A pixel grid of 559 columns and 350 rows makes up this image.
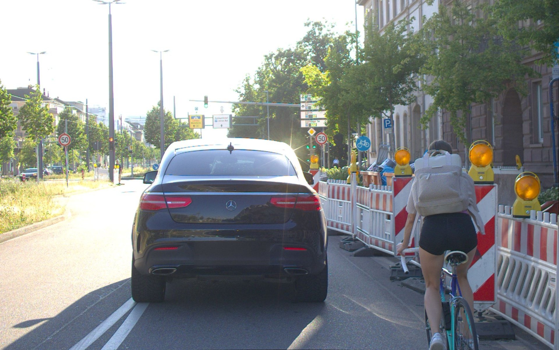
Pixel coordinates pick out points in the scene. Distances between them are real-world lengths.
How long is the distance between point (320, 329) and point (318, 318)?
1.83 feet

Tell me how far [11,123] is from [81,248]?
28911 mm

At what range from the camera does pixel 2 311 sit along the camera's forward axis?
988 cm

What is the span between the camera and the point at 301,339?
879cm

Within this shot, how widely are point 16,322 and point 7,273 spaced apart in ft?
13.9

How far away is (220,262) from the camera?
30.7 feet

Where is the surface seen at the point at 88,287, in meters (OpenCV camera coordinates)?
(-2.23, 1.36, 11.76)

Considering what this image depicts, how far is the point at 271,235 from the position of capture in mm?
9273

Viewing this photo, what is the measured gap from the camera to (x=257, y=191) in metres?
9.36

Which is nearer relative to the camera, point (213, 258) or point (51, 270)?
point (213, 258)

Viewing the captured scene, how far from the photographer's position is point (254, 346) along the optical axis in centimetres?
815

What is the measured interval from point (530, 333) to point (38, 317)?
15.1 ft

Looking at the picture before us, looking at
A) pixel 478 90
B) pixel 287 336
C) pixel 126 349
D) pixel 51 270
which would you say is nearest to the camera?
pixel 126 349

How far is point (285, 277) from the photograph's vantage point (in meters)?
9.46

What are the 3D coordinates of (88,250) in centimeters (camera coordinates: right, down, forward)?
(-311, 130, 1647)

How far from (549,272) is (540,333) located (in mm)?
491

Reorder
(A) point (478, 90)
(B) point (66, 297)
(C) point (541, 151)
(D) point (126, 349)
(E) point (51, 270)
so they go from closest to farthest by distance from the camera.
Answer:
(D) point (126, 349)
(B) point (66, 297)
(E) point (51, 270)
(A) point (478, 90)
(C) point (541, 151)

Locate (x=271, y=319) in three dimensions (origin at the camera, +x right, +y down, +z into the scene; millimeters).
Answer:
(-60, 1407, 9587)

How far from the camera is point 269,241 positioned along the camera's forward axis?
30.4ft

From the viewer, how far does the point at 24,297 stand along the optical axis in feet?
36.3

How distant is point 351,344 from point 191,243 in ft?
6.00

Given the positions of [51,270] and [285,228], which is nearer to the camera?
[285,228]

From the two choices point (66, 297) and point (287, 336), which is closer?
point (287, 336)
